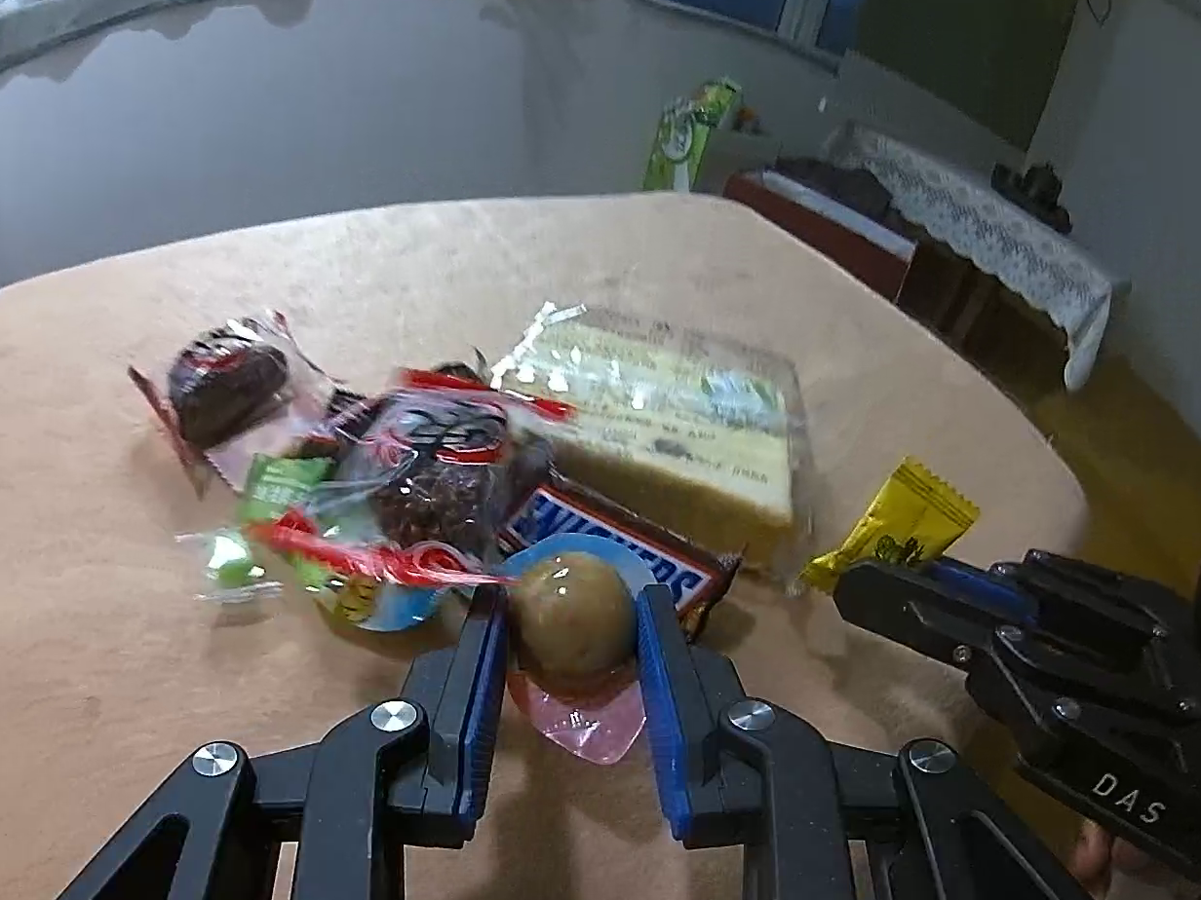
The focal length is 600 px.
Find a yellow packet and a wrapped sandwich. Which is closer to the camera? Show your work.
Yellow packet: at (908, 525), depth ≈ 13.9 cm
Wrapped sandwich: at (683, 424), depth ≈ 19.8 cm
Comparison: 13.9 < 19.8
Closer: yellow packet
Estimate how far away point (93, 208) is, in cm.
51.7
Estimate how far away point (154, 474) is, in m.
0.176
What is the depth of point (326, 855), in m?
0.051
